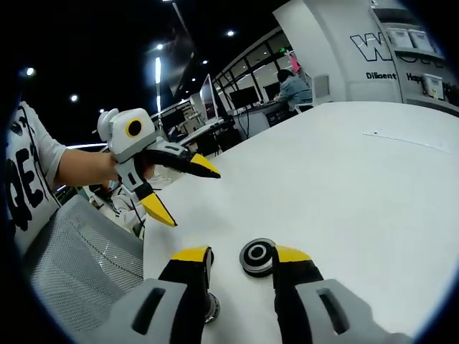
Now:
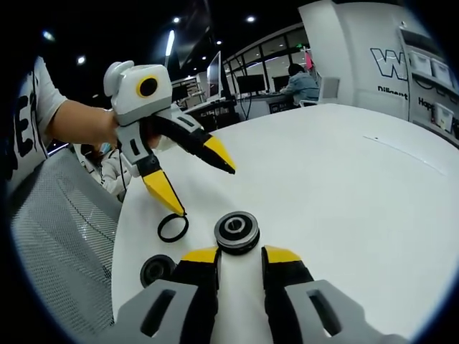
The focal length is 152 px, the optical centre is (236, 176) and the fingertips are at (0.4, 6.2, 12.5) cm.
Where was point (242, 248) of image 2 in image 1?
[266, 271]
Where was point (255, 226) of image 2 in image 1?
[273, 247]
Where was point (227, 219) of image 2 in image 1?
[250, 247]
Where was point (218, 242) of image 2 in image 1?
[244, 268]
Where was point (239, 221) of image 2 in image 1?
[261, 247]
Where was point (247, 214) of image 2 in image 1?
[266, 240]
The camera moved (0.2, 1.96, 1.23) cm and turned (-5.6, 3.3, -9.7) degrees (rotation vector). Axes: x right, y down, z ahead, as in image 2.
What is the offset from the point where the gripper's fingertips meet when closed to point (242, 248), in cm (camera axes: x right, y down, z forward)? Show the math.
Match in image 1: (266, 271)
Lens distortion: too large to triangulate
Depth ≈ 12.3 cm
Right of the camera ≈ 0.5 cm
Down from the camera ≈ 6.3 cm
Offset = (right, down, depth) − fingertips = (0.5, 6.3, 12.3) − (0.4, 6.2, 12.5) = (0.1, 0.1, -0.2) cm
Would closing now pinch that exact spot? yes
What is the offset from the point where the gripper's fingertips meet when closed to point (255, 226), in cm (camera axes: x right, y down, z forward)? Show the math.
Match in image 1: (273, 247)
Lens distortion: too large to triangulate
Depth ≈ 13.2 cm
Right of the camera ≈ 1.7 cm
Down from the camera ≈ 4.6 cm
Offset = (right, down, depth) − fingertips = (1.7, 4.6, 13.2) − (0.4, 6.2, 12.5) = (1.3, -1.6, 0.7) cm
Would closing now pinch that exact spot? maybe
